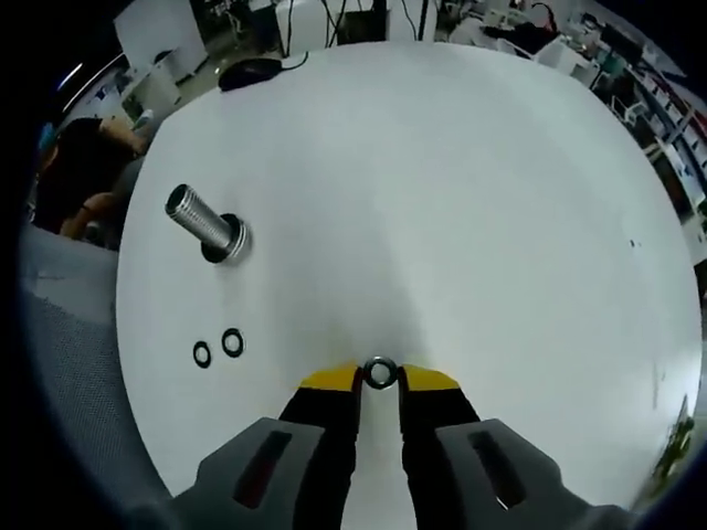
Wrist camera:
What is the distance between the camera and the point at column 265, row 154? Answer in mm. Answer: 180 millimetres
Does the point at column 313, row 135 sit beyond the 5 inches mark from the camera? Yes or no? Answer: yes
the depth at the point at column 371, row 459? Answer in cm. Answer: 10.5 centimetres
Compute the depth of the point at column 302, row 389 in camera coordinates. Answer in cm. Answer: 8.4 centimetres
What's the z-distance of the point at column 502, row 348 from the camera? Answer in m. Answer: 0.127 metres
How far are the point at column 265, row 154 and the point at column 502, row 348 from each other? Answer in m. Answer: 0.243 metres
